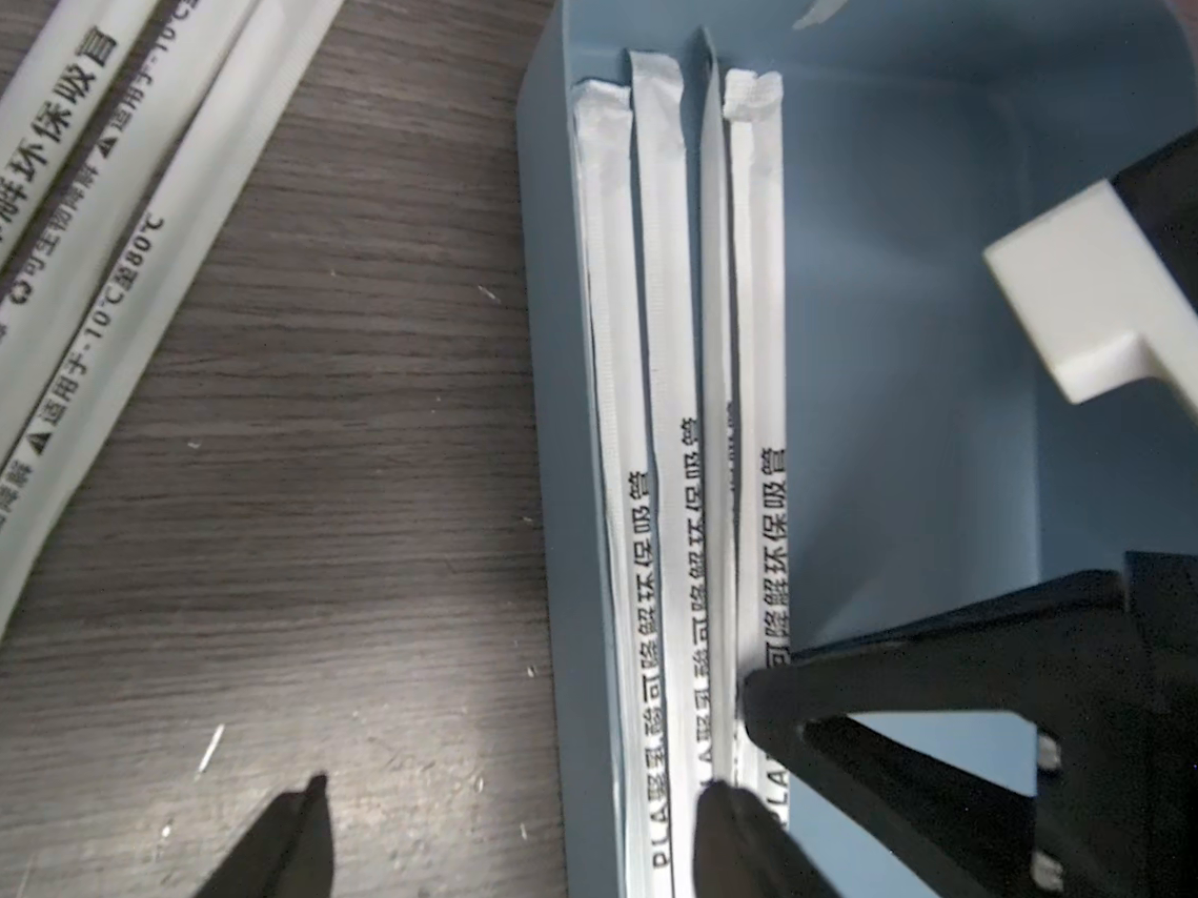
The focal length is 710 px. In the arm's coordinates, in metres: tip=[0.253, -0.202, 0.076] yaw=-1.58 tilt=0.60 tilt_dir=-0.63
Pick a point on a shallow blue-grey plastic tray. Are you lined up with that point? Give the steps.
Shallow blue-grey plastic tray: at (997, 75)
Going straight down, the gripper lands at: (392, 689)
Offset right in the picture ~ 0.171 m
Offset up in the picture ~ 0.148 m
Picture right, in the arm's axes = (cos(yaw), sin(yaw)) = (cos(-1.58), sin(-1.58)) = (-0.009, -1.000)
Picture up, in the arm's axes = (-sin(yaw), cos(yaw)) = (1.000, -0.009)
Move = offset right * picture right + offset up * picture up = 0.171 * (-0.009, -1.000) + 0.148 * (1.000, -0.009) = (0.146, -0.172) m
Target = tip + move = (0.253, -0.202) + (0.146, -0.172) = (0.399, -0.374) m
Length of the move = sqrt(0.146**2 + (-0.172)**2) = 0.226 m
Lined up (within 0.02 m)? 0.226 >= 0.02, so no
